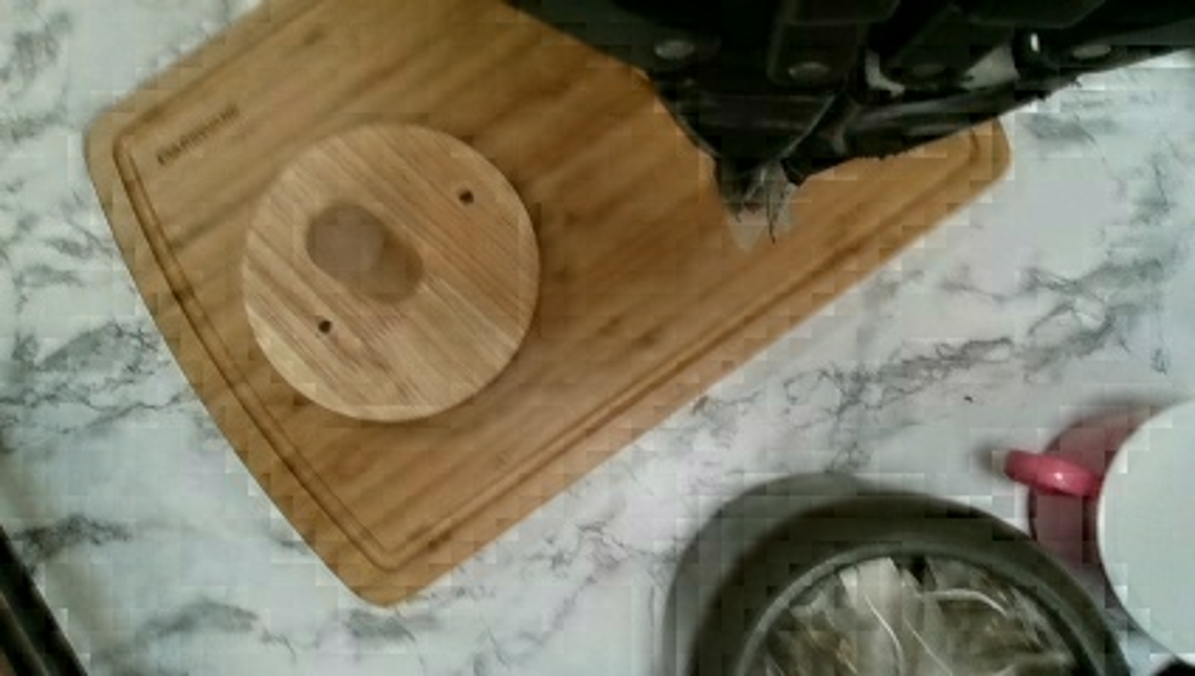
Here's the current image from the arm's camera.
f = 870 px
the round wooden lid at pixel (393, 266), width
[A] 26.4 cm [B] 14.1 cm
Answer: [B]
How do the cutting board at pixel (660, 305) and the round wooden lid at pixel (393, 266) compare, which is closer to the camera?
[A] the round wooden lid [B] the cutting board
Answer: [A]
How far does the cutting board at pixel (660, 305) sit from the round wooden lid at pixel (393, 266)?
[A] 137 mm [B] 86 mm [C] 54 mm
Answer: [A]
